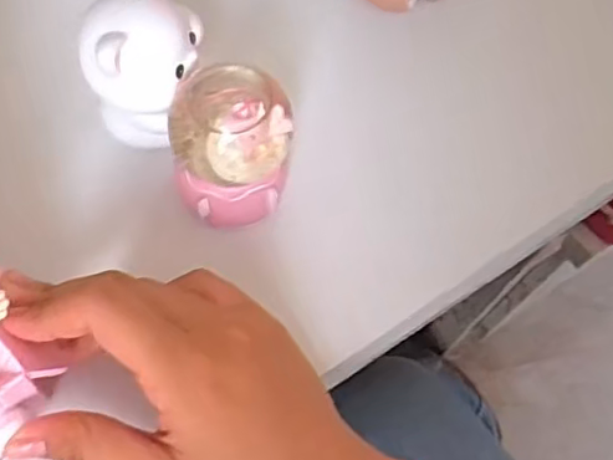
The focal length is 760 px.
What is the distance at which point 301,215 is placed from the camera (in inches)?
12.19

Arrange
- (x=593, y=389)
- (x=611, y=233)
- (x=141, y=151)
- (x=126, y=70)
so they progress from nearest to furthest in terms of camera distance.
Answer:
(x=126, y=70) < (x=141, y=151) < (x=611, y=233) < (x=593, y=389)

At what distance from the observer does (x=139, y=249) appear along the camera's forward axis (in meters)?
0.294

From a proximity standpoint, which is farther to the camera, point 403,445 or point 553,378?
point 553,378

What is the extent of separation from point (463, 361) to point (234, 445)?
0.887 meters

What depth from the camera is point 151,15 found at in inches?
10.34

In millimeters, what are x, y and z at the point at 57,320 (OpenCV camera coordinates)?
(-77, 28, 230)

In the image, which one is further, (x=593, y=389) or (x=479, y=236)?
(x=593, y=389)

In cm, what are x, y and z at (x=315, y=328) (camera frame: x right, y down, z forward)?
(0.3, 3.7, 28.7)

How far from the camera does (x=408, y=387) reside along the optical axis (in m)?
0.531

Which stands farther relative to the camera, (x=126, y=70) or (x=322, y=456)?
(x=126, y=70)

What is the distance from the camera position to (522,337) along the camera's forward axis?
105.3 cm

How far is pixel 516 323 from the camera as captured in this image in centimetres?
105.1

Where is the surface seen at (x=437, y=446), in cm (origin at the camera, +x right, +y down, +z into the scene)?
(8.1, 13.7, 49.9)

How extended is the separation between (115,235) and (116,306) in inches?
3.06

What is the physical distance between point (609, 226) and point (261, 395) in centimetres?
47.2

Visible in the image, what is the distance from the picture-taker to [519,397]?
41.48 inches

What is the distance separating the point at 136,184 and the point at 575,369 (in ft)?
2.918

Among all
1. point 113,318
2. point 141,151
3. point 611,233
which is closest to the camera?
point 113,318

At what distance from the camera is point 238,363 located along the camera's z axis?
225mm

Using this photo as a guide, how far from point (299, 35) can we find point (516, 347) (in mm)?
801

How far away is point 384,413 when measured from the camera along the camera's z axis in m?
0.505

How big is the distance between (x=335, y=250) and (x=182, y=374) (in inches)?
4.06
